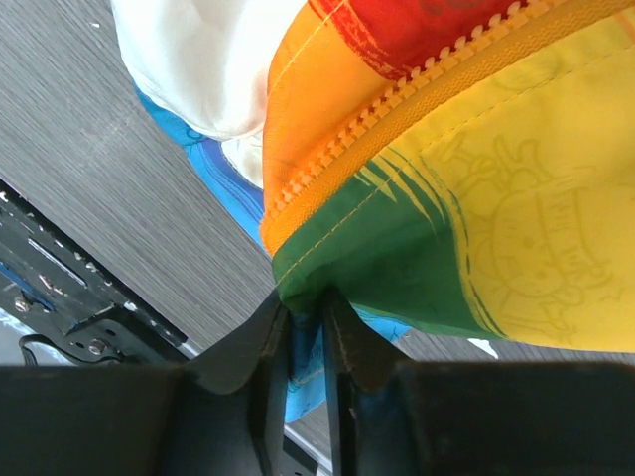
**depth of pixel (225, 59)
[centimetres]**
10.8 centimetres

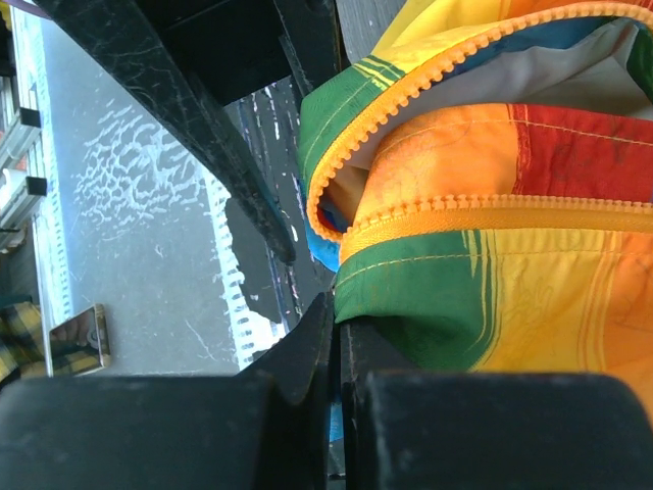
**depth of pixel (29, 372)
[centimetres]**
90.8 centimetres

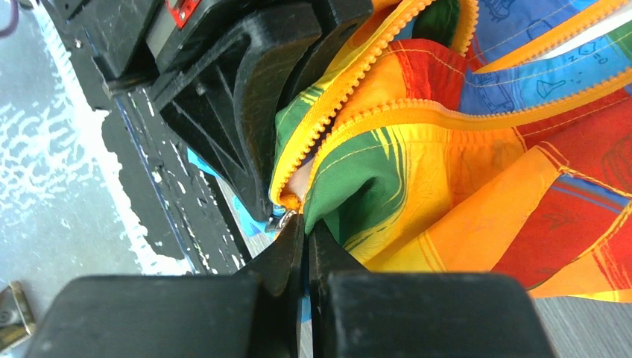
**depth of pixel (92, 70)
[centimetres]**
35.0 centimetres

